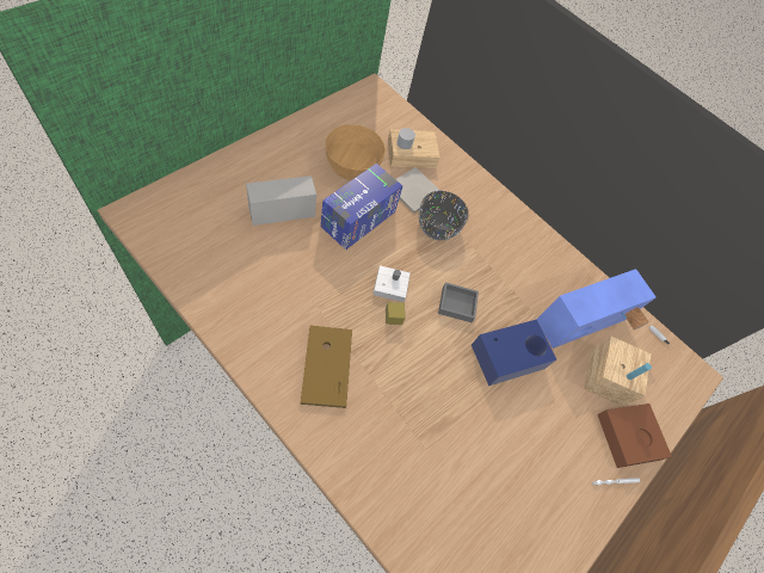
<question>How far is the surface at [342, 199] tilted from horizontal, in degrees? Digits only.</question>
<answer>0</answer>
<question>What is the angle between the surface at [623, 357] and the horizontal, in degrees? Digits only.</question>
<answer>0</answer>
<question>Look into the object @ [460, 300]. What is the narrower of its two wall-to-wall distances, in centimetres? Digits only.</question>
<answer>5.4</answer>
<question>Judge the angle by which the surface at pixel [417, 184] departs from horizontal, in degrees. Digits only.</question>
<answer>0</answer>
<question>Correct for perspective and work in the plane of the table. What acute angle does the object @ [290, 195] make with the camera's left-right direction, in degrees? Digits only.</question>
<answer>17</answer>
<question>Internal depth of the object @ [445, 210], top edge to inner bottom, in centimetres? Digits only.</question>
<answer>4.8</answer>
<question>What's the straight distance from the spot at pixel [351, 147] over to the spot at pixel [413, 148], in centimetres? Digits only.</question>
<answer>14.1</answer>
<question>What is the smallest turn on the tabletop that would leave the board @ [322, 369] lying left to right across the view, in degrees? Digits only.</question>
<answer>88</answer>
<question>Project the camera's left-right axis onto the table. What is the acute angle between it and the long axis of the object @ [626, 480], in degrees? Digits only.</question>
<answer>5</answer>
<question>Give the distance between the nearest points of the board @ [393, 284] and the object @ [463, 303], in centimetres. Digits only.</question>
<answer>7.0</answer>
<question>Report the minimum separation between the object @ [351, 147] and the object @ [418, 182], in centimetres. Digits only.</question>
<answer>3.9</answer>
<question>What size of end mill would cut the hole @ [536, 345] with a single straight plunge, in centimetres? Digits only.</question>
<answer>4.2</answer>
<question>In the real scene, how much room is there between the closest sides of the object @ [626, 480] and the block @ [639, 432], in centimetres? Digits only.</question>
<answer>1.8</answer>
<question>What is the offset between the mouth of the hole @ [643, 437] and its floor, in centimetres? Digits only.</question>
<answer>0.5</answer>
